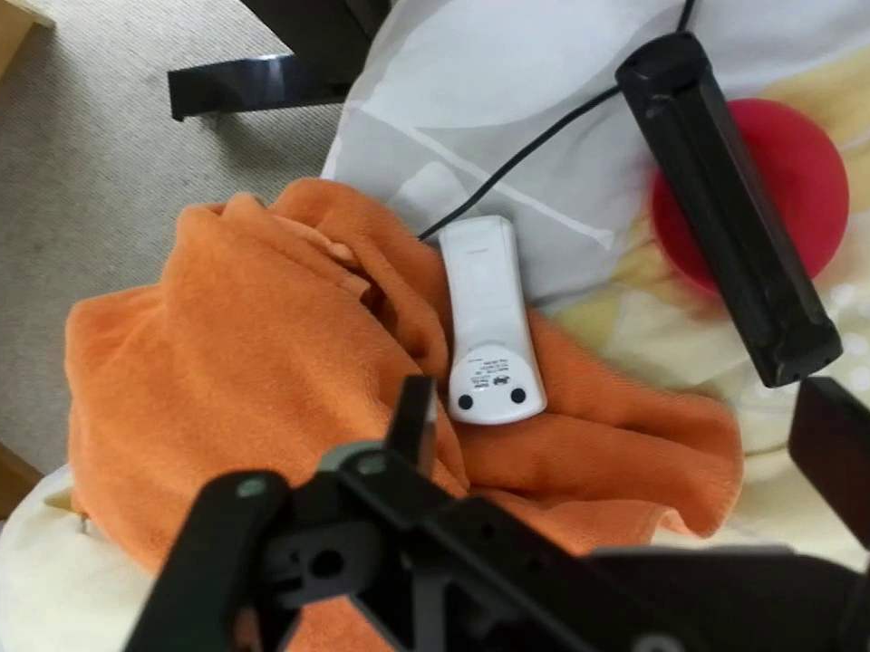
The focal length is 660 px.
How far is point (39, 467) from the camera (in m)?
1.254
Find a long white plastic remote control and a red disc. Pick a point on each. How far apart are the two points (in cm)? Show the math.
Long white plastic remote control: at (495, 378), depth ≈ 40.4 cm
Red disc: at (789, 143), depth ≈ 38.9 cm
Offset in the image plane ≈ 22.1 cm
Depth offset = 40.4 − 38.9 = 1.5 cm
Distance = √(offset in the image plane² + depth offset²) = √(22.1² + 1.5²) = 22.2 cm
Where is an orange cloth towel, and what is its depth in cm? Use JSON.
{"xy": [241, 363], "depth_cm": 38.4}
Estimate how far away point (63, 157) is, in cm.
118.9
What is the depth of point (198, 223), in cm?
43.6
